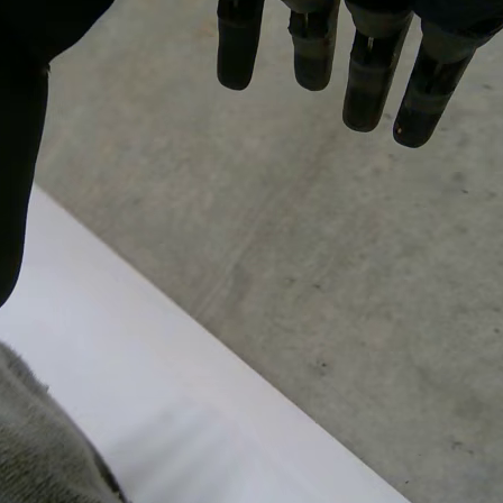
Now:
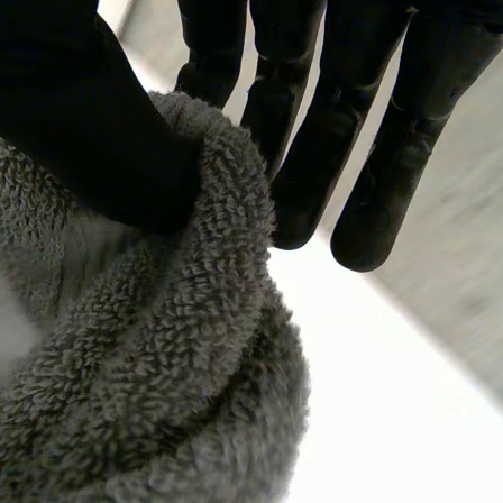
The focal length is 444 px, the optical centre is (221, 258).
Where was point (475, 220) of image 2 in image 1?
[300, 309]
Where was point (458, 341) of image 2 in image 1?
[300, 411]
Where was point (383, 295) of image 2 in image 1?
[235, 380]
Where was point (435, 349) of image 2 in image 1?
[279, 422]
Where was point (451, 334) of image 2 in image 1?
[295, 405]
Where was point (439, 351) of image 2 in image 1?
[283, 424]
